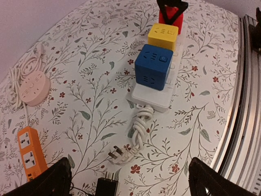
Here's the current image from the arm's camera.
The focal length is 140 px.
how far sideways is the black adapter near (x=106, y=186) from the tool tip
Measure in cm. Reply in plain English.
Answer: To be in line with the black adapter near (x=106, y=186), the fingertips should slide 4.1 cm left.
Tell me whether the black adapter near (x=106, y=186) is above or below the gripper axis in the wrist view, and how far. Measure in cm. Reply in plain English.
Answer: Seen from the wrist camera, the black adapter near (x=106, y=186) sits off the gripper axis vertically, at 14.8 cm down.
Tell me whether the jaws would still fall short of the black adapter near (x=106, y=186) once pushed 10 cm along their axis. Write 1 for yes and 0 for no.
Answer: 0
